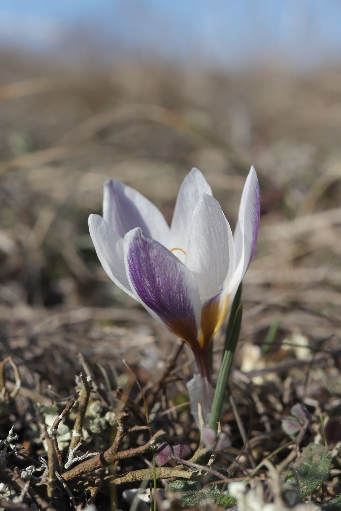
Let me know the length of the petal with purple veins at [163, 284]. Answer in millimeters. 29 millimeters
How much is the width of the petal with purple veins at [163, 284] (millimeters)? 13 millimeters
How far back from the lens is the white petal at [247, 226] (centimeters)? 13.8 centimeters
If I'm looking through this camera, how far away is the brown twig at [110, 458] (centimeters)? 14.5 centimeters
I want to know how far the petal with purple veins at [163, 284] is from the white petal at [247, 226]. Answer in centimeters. 2.3 centimeters
